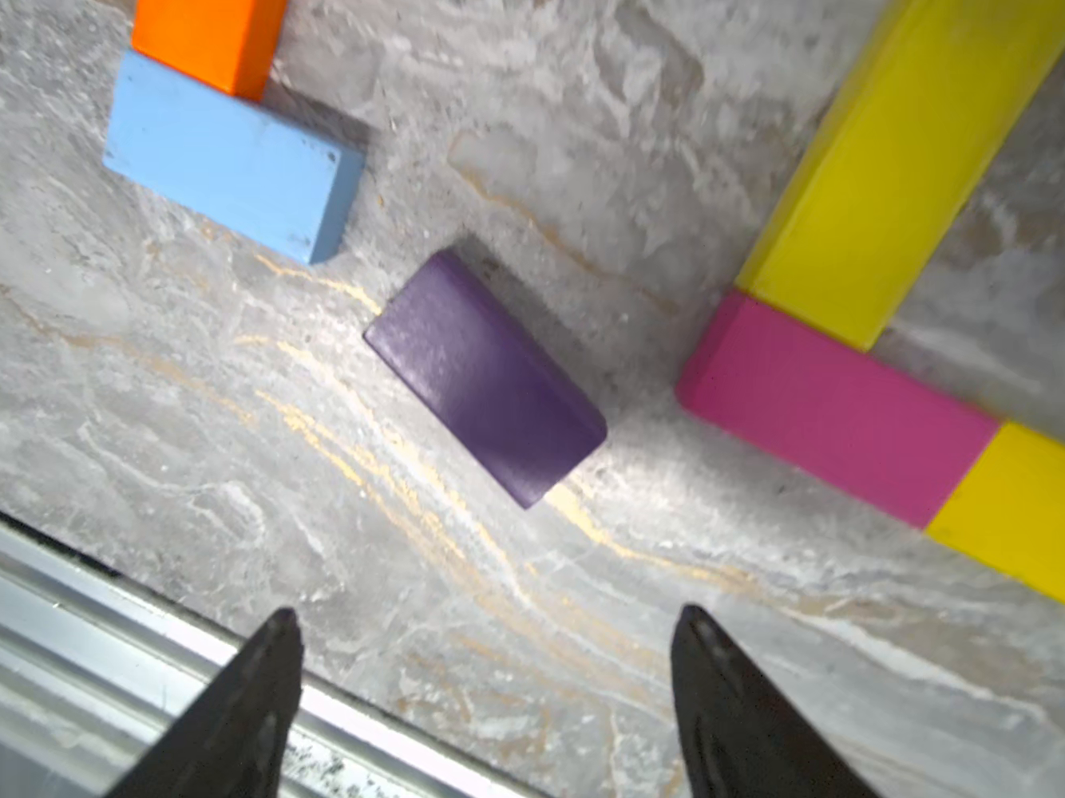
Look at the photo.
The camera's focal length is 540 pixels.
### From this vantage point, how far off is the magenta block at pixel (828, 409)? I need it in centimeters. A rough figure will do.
12 centimeters.

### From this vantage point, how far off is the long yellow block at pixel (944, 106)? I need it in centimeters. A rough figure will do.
11 centimeters.

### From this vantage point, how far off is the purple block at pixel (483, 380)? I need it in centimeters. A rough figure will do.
13 centimeters.

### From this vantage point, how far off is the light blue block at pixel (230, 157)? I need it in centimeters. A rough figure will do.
13 centimeters.

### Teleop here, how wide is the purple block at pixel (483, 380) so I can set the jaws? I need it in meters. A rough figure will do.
0.03 meters.

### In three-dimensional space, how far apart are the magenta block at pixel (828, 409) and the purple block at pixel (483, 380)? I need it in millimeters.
79 millimeters.

